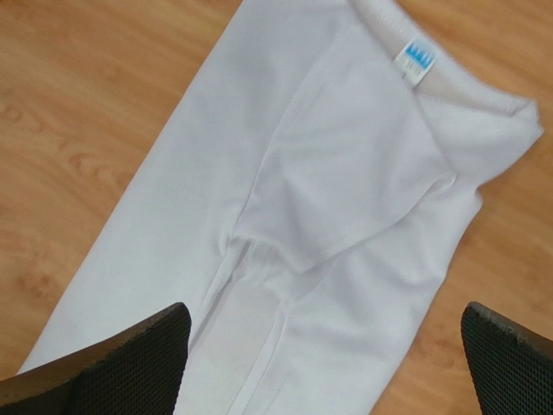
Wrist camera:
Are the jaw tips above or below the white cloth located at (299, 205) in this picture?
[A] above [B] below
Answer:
B
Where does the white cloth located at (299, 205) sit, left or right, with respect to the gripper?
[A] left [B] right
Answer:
A
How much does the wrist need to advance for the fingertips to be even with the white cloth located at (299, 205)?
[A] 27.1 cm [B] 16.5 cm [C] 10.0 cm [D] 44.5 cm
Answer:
B
